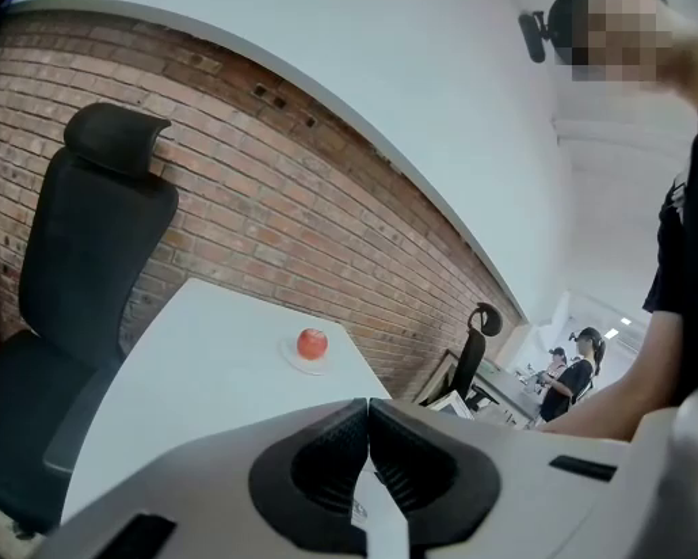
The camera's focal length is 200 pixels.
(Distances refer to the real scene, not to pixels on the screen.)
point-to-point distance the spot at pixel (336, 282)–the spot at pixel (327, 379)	45 centimeters
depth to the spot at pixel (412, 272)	103 centimeters
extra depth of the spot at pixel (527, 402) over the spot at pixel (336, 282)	21 centimeters
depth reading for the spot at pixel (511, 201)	99 centimeters
